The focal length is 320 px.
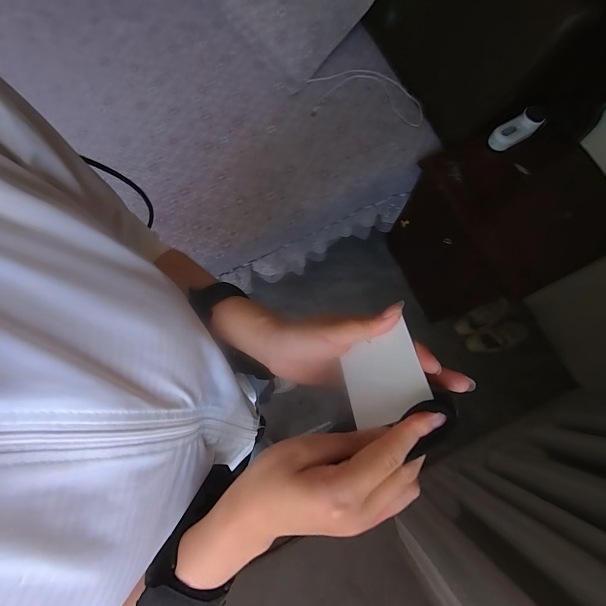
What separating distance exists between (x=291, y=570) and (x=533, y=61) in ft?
5.18

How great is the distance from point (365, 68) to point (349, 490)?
45.41 inches

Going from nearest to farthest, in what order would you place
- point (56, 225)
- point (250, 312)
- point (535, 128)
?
point (56, 225), point (250, 312), point (535, 128)

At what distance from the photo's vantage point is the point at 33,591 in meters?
0.14

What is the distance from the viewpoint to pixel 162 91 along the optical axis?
0.96 metres

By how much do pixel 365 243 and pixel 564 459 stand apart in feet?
3.05

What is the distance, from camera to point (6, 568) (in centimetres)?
12.9

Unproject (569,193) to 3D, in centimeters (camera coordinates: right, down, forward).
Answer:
(71.2, -29.2, 84.4)

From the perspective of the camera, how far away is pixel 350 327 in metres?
0.23

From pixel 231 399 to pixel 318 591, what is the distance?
2.738ft

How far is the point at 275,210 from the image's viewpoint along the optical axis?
88.8 centimetres

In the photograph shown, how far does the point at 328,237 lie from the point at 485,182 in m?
0.49

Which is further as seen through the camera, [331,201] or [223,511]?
[331,201]

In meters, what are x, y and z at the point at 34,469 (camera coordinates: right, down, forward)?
(-0.119, 0.074, 0.141)

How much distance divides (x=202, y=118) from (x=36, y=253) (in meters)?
0.98

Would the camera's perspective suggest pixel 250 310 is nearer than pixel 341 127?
Yes

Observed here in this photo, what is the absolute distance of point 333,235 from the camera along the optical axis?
1104 mm

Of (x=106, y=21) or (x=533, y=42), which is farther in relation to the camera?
(x=106, y=21)

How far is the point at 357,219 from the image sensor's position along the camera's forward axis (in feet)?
3.58

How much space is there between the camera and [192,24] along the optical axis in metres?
0.98

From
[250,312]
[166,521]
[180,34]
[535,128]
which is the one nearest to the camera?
[166,521]

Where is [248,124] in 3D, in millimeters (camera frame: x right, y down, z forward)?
(-164, -533, 946)

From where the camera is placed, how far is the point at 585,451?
0.62 meters
